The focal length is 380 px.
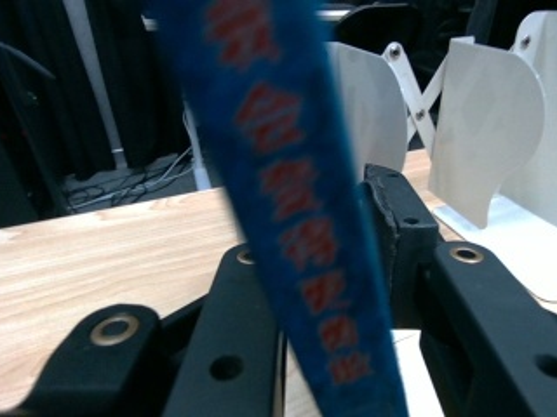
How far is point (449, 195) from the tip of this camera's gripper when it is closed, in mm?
256

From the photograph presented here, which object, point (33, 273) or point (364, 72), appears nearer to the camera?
point (364, 72)

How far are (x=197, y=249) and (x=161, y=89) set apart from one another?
1.746 meters

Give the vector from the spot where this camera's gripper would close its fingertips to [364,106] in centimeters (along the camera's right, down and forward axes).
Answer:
(4.1, -7.5, 15.5)

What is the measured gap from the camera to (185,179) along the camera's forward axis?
73.29 inches

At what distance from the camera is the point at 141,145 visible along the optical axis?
1945mm

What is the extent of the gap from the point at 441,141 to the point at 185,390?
12.79 inches

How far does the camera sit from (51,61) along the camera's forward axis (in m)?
1.652

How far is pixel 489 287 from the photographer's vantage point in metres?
0.065

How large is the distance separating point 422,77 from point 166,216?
170.8cm

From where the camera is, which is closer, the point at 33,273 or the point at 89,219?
the point at 33,273

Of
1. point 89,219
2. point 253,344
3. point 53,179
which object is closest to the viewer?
point 253,344

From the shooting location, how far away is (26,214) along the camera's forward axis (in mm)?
1315

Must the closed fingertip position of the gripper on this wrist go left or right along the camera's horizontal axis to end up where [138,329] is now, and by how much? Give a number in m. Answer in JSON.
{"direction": "left", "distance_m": 0.042}

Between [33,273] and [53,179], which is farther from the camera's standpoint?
[53,179]

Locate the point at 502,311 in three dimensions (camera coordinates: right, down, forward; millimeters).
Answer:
(37, 17, 59)

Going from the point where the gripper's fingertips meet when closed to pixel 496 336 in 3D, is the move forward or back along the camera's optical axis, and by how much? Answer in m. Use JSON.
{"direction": "back", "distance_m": 0.056}

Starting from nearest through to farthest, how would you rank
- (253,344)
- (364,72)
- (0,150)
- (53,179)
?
1. (253,344)
2. (364,72)
3. (0,150)
4. (53,179)

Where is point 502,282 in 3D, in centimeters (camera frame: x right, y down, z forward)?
(4.2, 1.4, 6.7)

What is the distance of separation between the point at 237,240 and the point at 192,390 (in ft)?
0.925

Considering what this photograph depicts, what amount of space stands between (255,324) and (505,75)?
0.878 feet

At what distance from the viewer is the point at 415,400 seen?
0.195m

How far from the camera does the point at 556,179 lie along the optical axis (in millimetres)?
304

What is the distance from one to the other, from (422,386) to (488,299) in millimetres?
168

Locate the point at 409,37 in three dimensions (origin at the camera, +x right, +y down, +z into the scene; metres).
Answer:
(0.574, -0.749, 1.597)

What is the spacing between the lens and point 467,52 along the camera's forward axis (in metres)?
0.271

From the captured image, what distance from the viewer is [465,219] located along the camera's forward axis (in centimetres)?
33.2
